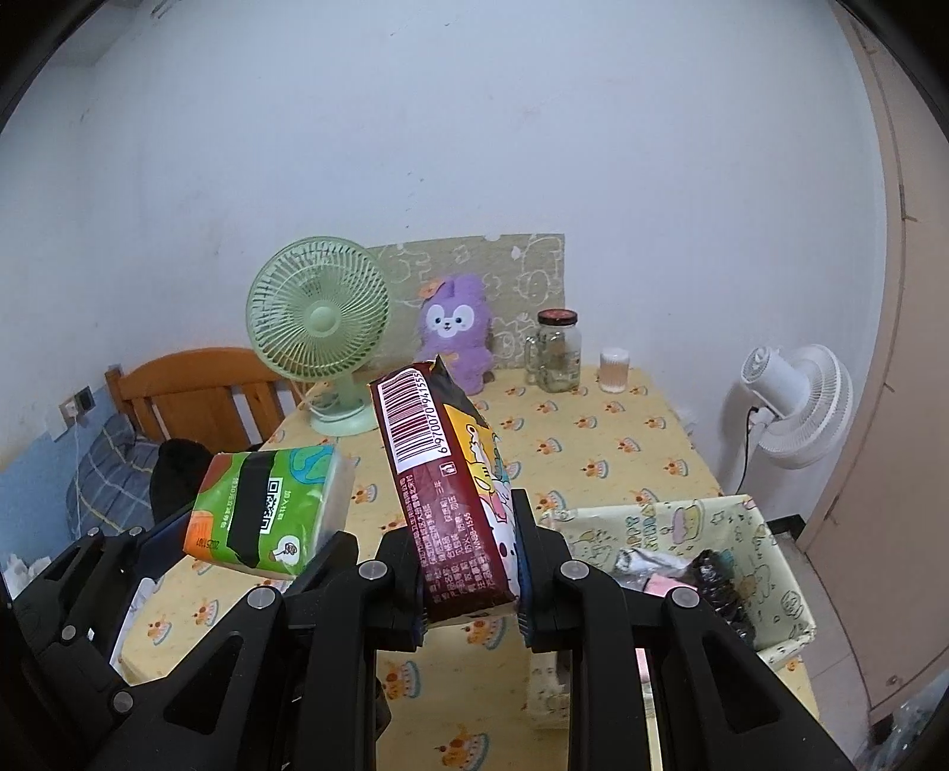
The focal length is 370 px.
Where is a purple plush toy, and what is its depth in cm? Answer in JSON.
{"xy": [456, 314], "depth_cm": 65.3}
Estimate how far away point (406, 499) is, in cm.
8.5
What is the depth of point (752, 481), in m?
0.887
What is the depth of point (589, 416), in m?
0.579
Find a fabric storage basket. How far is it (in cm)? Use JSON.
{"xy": [729, 525], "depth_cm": 26.1}
